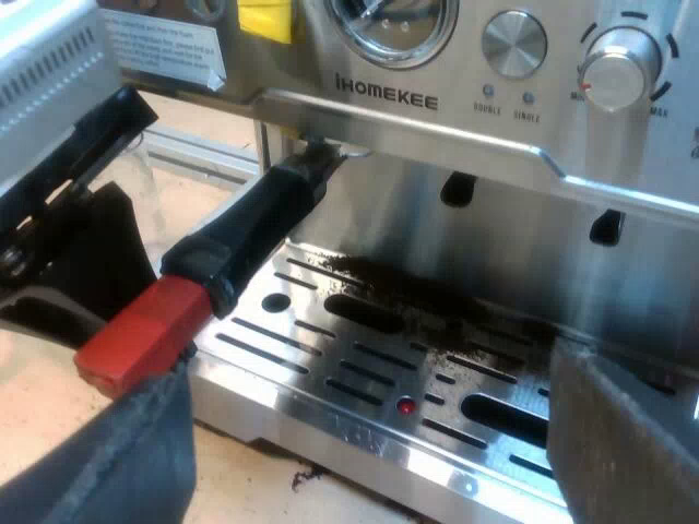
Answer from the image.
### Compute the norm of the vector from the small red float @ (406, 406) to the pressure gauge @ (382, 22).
21.6 centimetres

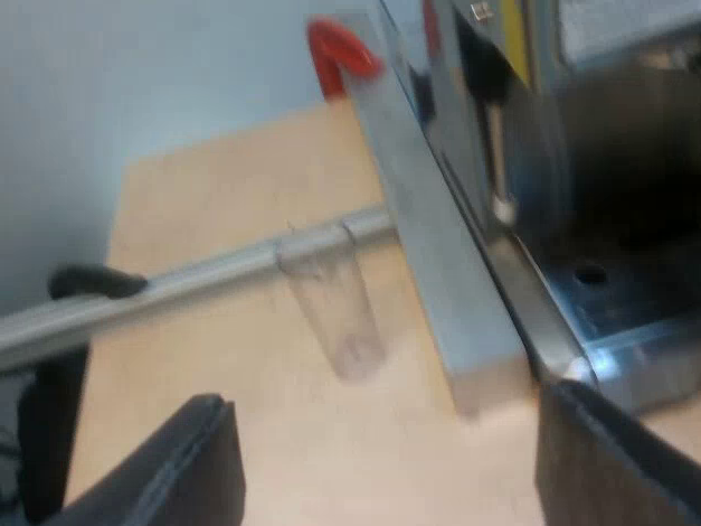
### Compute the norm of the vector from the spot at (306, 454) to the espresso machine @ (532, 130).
26.3 centimetres

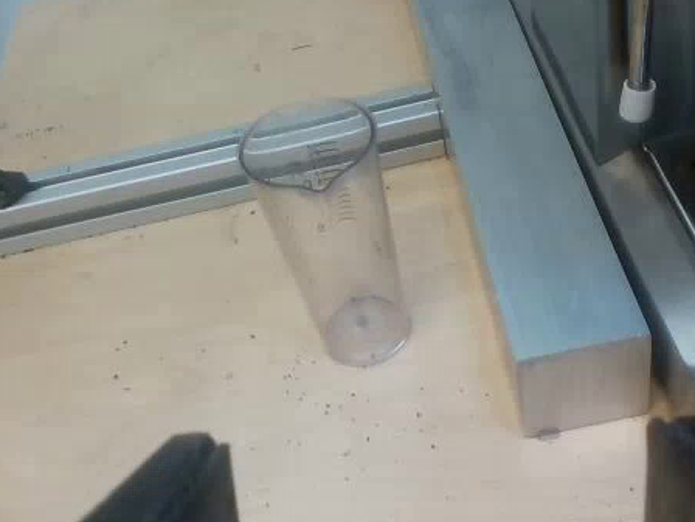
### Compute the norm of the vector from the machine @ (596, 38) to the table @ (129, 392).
26.0 centimetres

